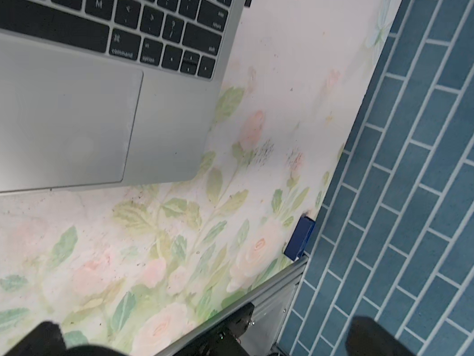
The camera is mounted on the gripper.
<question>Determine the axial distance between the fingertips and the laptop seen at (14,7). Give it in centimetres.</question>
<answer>About 10.7 centimetres.</answer>
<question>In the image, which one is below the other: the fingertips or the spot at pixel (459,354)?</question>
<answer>The spot at pixel (459,354).</answer>
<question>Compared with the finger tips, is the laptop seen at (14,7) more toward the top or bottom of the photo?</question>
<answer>Top.</answer>
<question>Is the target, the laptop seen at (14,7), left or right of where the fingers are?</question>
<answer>Left.</answer>
